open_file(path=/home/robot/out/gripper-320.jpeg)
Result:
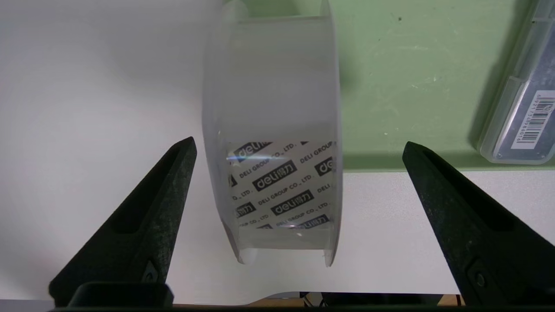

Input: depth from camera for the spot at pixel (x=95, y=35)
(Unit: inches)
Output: 6.3 inches
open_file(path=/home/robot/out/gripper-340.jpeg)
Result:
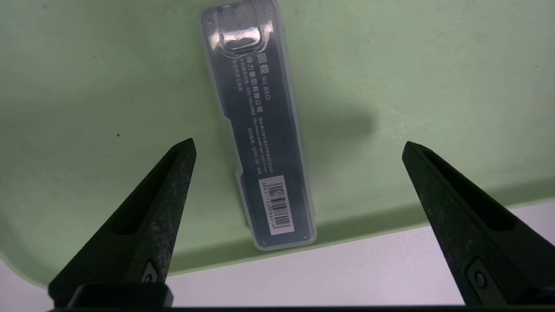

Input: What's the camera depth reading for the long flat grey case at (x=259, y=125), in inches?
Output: 5.2 inches
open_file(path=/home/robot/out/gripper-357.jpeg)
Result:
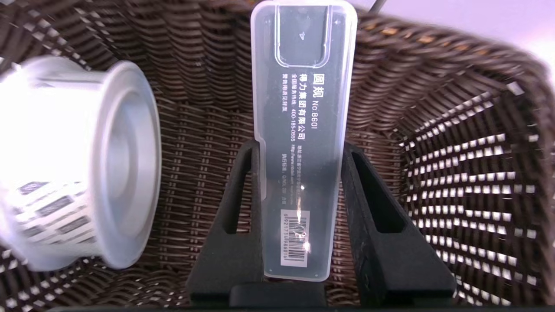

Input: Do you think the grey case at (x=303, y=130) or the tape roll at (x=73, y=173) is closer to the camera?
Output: the tape roll
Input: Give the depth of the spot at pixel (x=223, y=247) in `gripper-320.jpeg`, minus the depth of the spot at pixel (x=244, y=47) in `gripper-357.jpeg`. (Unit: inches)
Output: 3.1 inches
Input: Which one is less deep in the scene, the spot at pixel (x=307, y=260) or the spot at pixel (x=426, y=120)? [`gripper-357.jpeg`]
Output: the spot at pixel (x=307, y=260)
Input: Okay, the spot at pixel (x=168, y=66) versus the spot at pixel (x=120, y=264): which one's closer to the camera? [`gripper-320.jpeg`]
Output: the spot at pixel (x=120, y=264)
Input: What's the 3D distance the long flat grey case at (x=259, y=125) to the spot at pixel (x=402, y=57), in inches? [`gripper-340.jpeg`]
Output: 3.0 inches
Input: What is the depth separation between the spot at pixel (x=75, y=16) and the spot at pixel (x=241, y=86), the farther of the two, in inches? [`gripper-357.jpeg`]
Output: 1.8 inches
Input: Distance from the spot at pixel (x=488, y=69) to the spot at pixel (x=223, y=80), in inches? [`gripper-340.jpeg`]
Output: 5.1 inches
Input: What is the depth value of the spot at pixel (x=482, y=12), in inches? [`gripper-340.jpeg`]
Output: 5.1 inches
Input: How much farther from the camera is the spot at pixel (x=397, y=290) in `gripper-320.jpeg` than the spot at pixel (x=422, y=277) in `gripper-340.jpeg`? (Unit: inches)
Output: 2.6 inches
